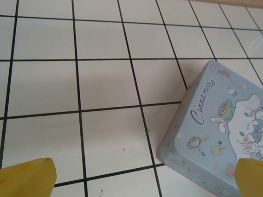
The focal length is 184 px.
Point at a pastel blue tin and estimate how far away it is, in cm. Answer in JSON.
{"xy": [222, 136], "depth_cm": 23.9}
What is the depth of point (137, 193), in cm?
25.3
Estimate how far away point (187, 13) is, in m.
0.469
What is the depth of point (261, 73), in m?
0.435
